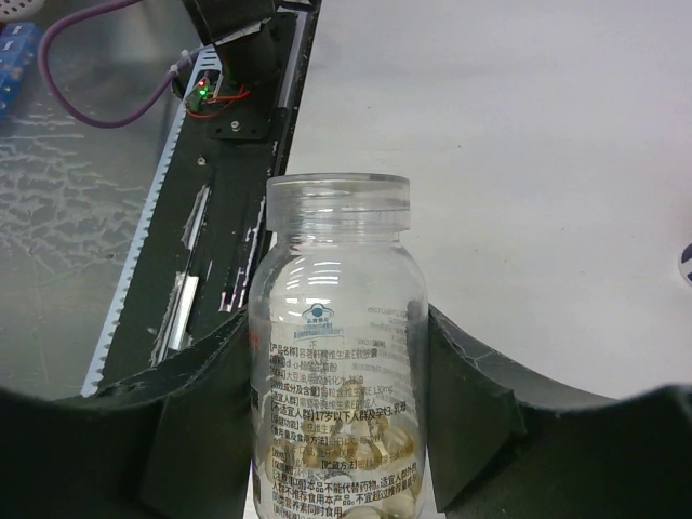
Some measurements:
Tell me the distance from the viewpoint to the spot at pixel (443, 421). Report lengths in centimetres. 10.4cm from the camera.
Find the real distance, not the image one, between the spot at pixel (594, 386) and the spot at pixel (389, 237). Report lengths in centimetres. ~30.1cm
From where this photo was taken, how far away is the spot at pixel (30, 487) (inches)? Approximately 1.6in.
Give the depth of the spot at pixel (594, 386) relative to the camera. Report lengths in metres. It's about 0.323m away.
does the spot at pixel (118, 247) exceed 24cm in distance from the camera Yep.
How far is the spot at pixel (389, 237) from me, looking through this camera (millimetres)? Roughly 106mm from the viewpoint.
